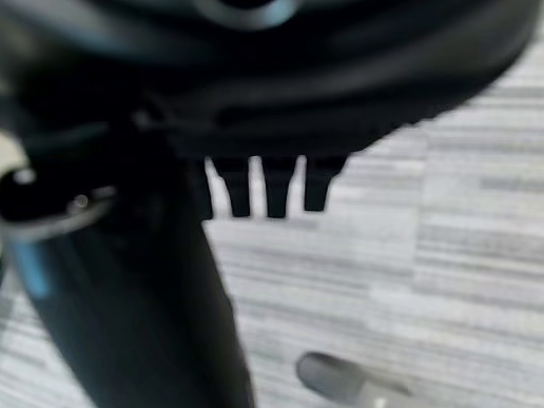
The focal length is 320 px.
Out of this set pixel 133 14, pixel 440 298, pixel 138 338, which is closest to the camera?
pixel 133 14

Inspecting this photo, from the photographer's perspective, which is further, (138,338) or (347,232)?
(347,232)

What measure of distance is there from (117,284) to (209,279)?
20 millimetres

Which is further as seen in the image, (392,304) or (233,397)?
(392,304)

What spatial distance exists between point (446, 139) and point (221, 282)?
0.643 metres

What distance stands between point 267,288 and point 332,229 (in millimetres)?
177

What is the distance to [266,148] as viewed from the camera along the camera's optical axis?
72mm

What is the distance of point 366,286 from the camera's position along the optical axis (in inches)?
22.80

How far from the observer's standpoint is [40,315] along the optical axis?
60 millimetres

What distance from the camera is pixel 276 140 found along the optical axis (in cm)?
6.8

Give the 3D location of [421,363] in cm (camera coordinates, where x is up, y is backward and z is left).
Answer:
(-26.7, -52.3, -25.0)

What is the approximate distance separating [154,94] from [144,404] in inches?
2.62

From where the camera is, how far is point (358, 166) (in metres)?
0.639

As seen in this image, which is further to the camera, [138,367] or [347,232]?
[347,232]

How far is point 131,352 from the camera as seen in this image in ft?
0.212

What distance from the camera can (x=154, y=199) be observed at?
6.3 cm

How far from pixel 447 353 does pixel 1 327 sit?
1.016m

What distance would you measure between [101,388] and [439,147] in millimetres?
661

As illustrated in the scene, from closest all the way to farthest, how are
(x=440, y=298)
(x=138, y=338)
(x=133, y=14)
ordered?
1. (x=133, y=14)
2. (x=138, y=338)
3. (x=440, y=298)

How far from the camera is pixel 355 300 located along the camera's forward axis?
57.9 cm

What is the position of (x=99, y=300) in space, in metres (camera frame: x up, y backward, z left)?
(-0.018, -0.059, 0.032)

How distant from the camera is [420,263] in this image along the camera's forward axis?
563 millimetres

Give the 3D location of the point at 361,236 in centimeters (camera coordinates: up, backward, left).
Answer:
(-6.3, -60.5, -17.0)
